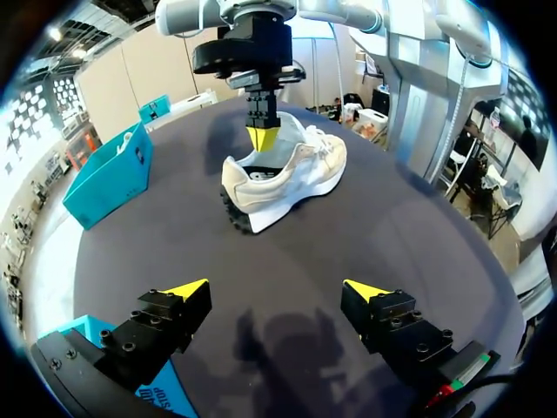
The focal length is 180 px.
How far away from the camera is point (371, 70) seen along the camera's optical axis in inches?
76.43

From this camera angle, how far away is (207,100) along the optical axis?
54.36 inches

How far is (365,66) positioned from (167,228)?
3301 millimetres

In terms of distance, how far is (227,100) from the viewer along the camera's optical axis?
0.92 metres

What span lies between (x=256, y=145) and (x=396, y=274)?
0.28 m

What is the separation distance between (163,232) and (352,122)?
266.3 cm

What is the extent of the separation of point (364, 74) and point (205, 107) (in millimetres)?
2661

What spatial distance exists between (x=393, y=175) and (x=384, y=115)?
2.30 metres

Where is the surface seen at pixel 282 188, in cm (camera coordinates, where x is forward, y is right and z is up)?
(26.9, 0.8, 3.6)

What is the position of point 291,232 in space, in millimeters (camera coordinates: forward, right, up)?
(302, 23, -32)

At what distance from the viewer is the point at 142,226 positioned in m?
0.34

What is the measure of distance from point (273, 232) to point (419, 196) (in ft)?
1.10

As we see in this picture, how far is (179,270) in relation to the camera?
0.27 metres

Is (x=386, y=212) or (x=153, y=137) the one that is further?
(x=153, y=137)

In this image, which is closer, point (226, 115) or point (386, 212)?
point (386, 212)

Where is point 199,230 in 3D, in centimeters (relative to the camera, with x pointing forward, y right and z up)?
(32.2, -14.4, -3.2)

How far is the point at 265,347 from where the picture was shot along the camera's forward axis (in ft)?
0.62

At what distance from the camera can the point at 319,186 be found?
32.5 centimetres

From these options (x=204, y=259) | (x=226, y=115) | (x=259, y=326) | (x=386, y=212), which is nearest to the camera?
(x=259, y=326)

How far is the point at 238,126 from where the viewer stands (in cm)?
61.2

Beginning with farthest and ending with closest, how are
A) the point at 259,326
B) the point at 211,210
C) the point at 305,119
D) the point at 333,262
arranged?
the point at 305,119, the point at 211,210, the point at 333,262, the point at 259,326

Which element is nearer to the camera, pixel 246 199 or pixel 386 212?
pixel 246 199

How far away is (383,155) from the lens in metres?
0.43
